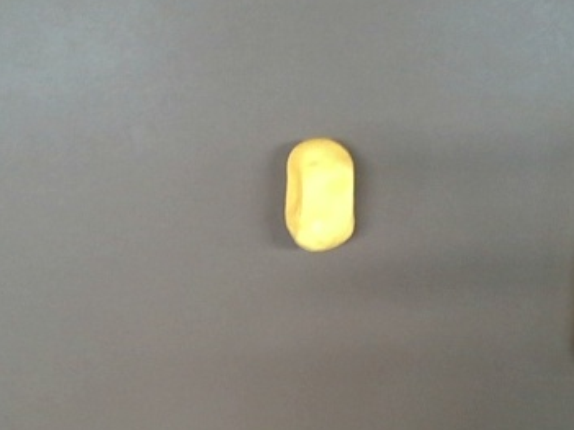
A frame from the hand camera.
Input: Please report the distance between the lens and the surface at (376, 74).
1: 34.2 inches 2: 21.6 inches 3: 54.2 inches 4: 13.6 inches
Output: 2: 21.6 inches
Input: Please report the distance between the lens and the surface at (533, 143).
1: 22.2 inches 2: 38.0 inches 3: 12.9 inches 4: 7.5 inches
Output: 1: 22.2 inches
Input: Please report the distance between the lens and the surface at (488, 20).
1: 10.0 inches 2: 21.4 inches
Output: 2: 21.4 inches
